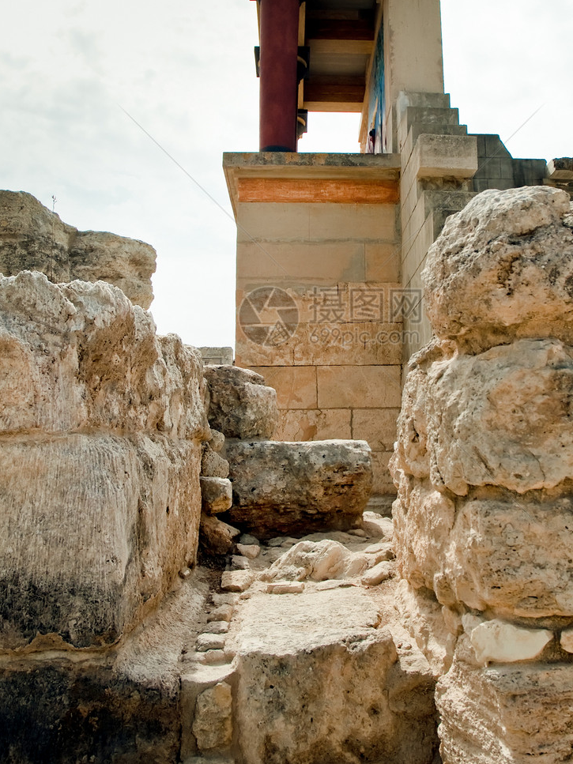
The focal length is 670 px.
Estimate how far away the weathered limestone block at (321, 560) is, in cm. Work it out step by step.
Edges: (263, 571), (367, 564)
Actual span ~ 36.0 cm
Span in pixels = sqrt((367 - 263)**2 + (571 - 564)**2) = 104 px
Depth = focal length * actual span / span in pixels = 670 * 36.0 / 104 = 231.9 cm
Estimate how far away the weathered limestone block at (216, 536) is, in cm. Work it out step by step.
Edges: (213, 515), (213, 555)
Actual span ~ 15.2 cm
Span in pixels = 555 - 515 = 40 px
Depth = focal length * actual span / span in pixels = 670 * 15.2 / 40 = 254.6 cm
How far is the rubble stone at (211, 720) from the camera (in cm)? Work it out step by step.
Edges: (215, 684), (216, 747)
Actual span ~ 14.3 cm
Span in pixels = sqrt((216 - 215)**2 + (747 - 684)**2) = 63 px
Depth = focal length * actual span / span in pixels = 670 * 14.3 / 63 = 152.1 cm
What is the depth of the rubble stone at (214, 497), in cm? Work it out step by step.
Edges: (215, 476), (215, 514)
Actual span ~ 14.6 cm
Span in pixels = 514 - 476 = 38 px
Depth = focal length * actual span / span in pixels = 670 * 14.6 / 38 = 257.4 cm
